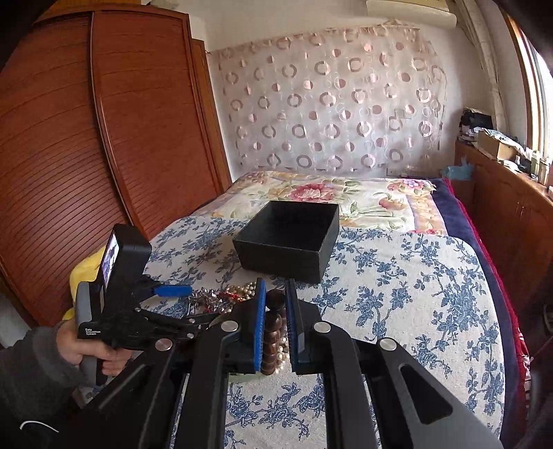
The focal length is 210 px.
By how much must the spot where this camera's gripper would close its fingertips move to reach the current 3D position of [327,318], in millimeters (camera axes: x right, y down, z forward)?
(59, 64, 102)

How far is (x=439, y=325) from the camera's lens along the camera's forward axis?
0.176 m

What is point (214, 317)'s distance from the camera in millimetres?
241

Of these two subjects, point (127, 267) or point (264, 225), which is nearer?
point (127, 267)

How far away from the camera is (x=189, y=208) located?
4.022 feet

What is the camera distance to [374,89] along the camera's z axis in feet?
4.741

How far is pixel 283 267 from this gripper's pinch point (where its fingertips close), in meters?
0.157

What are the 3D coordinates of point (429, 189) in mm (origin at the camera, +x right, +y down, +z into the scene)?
(929, -262, 1027)

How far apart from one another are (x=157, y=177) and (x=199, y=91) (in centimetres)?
67.5

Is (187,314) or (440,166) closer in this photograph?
(187,314)

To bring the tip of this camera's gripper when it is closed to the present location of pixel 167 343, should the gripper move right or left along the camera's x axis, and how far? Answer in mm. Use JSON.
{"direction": "left", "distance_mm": 42}

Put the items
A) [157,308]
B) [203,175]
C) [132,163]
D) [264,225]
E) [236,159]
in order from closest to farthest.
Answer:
[157,308] < [264,225] < [132,163] < [203,175] < [236,159]

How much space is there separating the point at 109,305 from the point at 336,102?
6.897ft

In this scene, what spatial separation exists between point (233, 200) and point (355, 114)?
1.416 m

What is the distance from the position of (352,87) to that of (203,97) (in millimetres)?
1300

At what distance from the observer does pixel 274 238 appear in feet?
1.213

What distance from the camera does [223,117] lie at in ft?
6.878

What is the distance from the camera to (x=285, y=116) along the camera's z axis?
74.63 inches

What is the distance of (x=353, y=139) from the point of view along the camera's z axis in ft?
5.896

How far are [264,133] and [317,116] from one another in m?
0.587

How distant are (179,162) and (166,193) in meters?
0.212

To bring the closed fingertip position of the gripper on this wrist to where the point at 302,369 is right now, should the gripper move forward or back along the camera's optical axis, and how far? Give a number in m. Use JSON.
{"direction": "back", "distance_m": 0.063}

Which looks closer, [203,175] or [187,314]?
[187,314]

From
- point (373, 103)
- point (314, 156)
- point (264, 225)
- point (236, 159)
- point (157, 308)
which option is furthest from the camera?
point (236, 159)

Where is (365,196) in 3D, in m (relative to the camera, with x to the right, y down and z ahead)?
(0.499, -0.203, 1.095)

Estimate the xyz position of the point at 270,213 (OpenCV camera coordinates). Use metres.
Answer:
(-0.009, -0.034, 0.385)

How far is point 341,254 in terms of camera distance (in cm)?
32.0
